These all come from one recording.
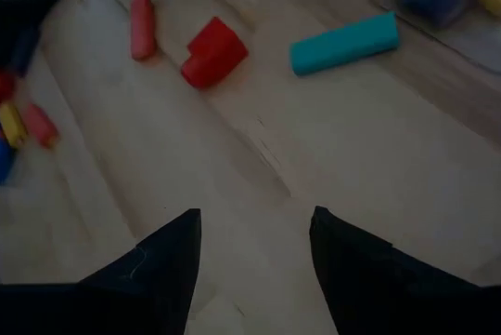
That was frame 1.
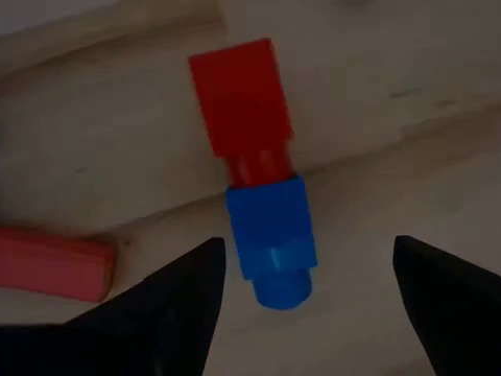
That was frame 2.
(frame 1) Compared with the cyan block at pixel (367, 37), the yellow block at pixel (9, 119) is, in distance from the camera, farther.
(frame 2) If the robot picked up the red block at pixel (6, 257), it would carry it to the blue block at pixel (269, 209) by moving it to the right in the frame.
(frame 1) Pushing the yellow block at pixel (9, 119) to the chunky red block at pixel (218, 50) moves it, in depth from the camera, closer
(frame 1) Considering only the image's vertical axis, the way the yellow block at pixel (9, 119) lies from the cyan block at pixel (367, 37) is down.
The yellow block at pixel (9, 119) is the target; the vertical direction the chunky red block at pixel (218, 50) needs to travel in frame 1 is down.
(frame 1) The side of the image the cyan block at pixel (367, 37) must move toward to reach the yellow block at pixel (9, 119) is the left.
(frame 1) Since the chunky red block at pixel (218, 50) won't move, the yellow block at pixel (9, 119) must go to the right in the image to meet it.
